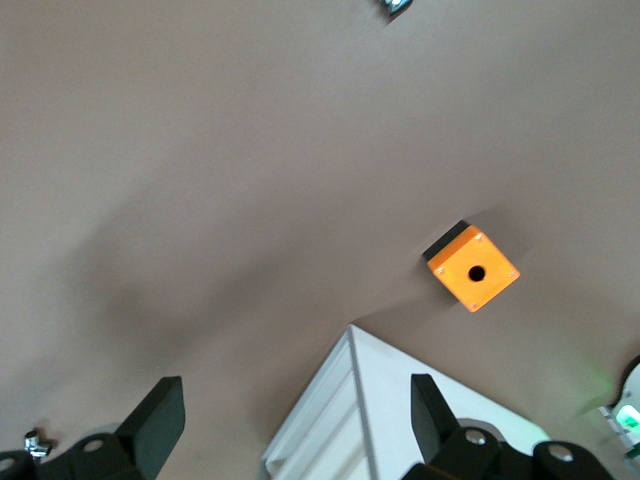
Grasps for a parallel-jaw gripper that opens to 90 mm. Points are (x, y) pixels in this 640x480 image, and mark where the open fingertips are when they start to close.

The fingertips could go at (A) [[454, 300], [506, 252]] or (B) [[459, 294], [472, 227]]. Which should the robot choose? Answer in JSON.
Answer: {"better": "A", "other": "too_narrow"}

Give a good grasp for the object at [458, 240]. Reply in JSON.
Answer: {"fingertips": [[440, 284], [496, 243]]}

